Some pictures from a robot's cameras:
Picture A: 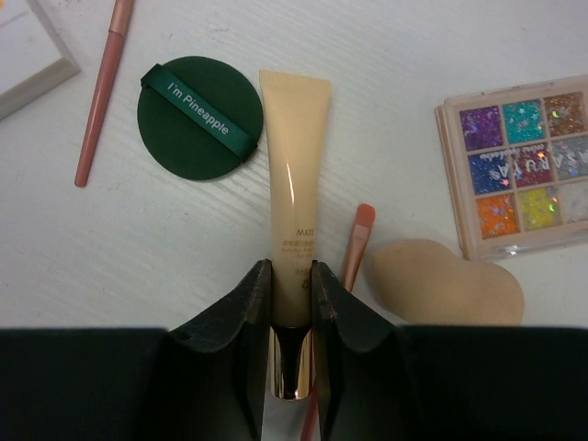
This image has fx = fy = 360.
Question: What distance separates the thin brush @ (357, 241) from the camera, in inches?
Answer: Roughly 6.1 in from the viewpoint.

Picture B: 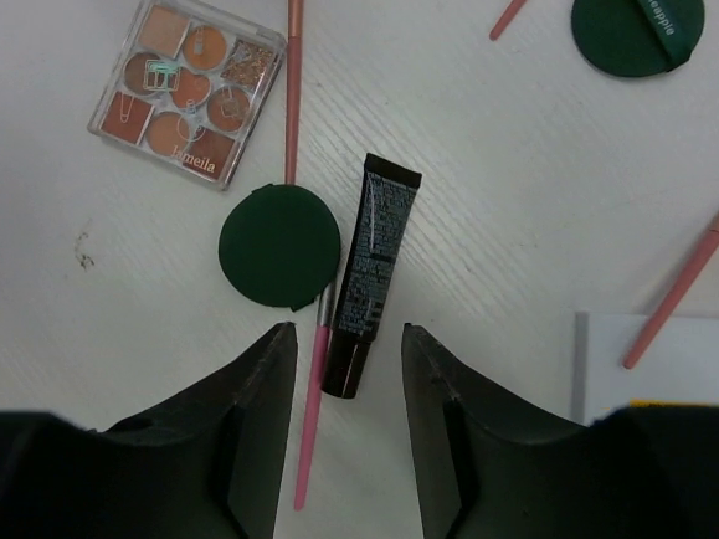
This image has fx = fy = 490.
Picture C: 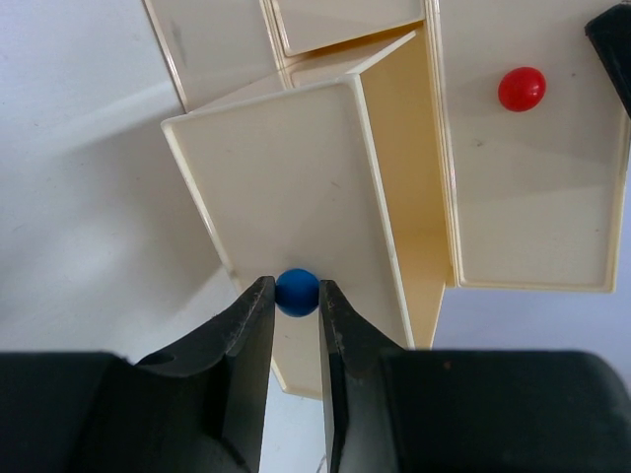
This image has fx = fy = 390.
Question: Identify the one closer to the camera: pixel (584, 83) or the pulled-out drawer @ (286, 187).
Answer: The pulled-out drawer @ (286, 187) is in front.

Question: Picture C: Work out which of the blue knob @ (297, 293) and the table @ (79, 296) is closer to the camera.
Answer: Pretty sure it's the blue knob.

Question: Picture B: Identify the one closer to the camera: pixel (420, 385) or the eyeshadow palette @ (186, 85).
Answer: I'd say pixel (420, 385).

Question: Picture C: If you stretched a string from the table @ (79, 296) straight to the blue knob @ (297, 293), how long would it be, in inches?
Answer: Around 4.6 in, point to point.

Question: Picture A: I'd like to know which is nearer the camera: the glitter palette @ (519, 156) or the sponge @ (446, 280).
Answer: That's the sponge.

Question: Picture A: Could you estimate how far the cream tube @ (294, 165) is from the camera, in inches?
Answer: Close to 5.7 in.

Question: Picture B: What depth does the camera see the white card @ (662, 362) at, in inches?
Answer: Around 7.8 in.

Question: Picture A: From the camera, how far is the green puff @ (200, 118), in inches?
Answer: Estimated at 5.7 in.

